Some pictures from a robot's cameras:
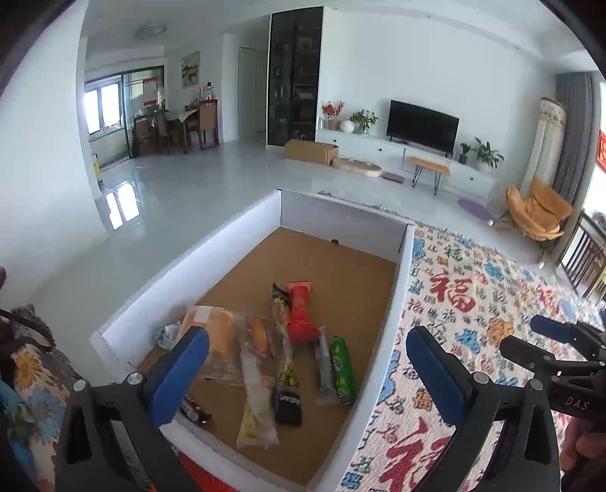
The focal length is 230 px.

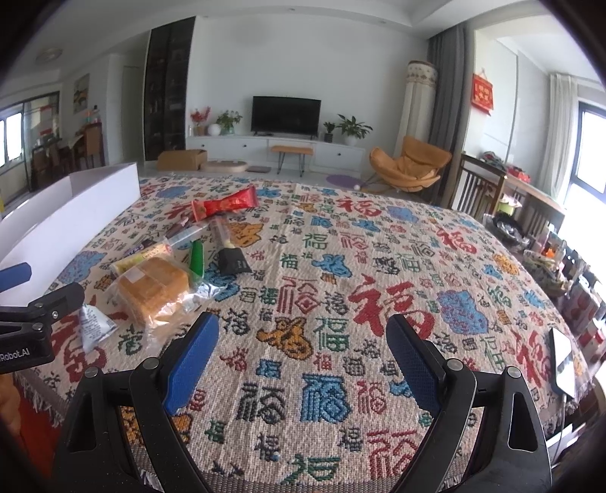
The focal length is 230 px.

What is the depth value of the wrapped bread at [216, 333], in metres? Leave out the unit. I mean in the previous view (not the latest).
0.26
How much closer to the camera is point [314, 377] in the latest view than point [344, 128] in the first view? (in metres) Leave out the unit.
2.36
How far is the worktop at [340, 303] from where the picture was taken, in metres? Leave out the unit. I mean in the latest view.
0.28
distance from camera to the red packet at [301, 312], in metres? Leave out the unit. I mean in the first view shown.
0.31
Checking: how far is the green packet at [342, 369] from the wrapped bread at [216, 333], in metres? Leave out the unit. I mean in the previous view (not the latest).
0.16
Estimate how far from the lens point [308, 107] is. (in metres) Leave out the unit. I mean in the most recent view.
2.44
